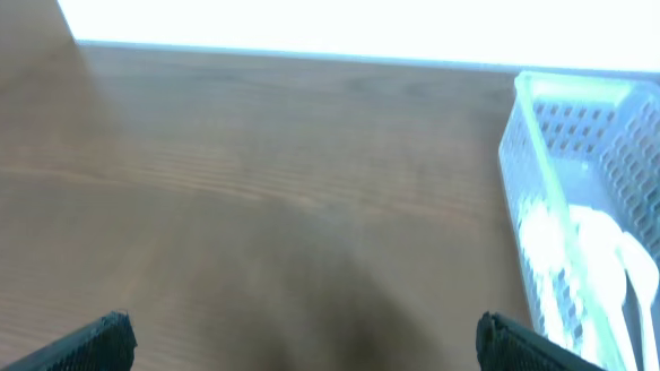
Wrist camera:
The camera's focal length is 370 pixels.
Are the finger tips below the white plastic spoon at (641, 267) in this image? Yes.
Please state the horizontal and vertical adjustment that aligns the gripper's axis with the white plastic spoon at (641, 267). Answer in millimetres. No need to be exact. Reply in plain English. The alignment correction needed for the white plastic spoon at (641, 267) in the gripper's own frame is 275 millimeters right and 103 millimeters down.
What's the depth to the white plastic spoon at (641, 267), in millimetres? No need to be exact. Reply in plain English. The range from the camera to the white plastic spoon at (641, 267) is 294 millimeters.
